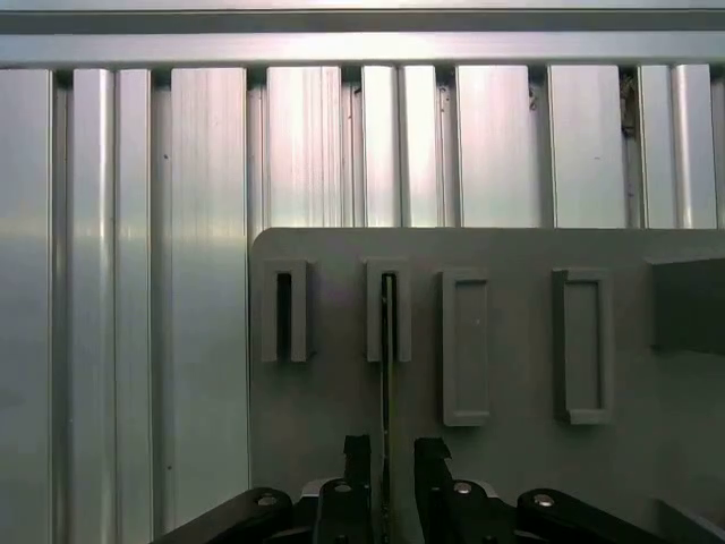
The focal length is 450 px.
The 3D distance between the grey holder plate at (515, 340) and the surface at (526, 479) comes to 55mm.
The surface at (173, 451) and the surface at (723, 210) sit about 252mm from each other.
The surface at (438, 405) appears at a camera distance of 174mm.
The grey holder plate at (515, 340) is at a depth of 176mm.
